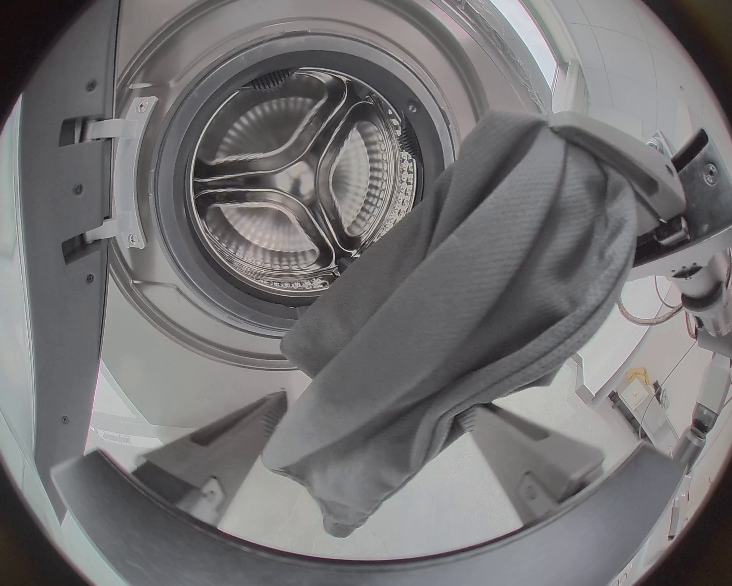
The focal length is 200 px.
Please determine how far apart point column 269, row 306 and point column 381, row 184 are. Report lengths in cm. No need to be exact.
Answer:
42 centimetres
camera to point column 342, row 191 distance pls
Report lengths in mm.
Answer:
444 millimetres
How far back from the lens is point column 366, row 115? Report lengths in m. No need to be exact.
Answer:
0.37 metres
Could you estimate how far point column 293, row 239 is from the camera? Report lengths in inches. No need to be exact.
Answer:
18 inches
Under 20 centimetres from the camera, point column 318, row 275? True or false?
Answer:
False
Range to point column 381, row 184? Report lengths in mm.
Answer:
485 millimetres
